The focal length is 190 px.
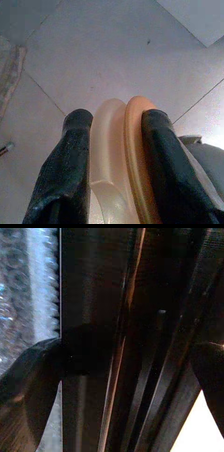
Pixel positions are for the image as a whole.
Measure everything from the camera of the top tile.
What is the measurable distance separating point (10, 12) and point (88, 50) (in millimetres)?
370

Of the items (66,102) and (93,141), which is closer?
(93,141)

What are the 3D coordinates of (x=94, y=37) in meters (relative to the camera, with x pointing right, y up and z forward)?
(-0.064, 0.264, 0.673)

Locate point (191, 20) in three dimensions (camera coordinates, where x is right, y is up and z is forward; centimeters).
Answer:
(23.4, 27.1, 57.2)

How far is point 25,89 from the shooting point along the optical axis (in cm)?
72.0

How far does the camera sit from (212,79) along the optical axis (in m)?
0.619

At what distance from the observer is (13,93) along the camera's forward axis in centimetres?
72.7

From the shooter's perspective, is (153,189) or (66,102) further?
(66,102)

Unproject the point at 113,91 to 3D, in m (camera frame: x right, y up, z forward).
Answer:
(0.004, 0.070, 0.665)

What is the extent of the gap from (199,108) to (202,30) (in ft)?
0.767

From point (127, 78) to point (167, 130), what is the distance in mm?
593

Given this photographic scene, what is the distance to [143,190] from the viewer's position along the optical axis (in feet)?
0.215

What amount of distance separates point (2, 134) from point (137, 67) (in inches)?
23.03

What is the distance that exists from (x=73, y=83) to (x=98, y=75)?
0.327 ft

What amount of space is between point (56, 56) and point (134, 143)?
2.269 feet

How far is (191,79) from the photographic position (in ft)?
2.057

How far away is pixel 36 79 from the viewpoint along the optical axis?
0.712 meters

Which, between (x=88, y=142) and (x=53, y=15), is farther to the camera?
(x=53, y=15)

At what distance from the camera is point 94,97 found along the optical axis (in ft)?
2.218

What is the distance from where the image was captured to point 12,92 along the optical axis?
72.6 centimetres

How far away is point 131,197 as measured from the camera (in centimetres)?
6.8
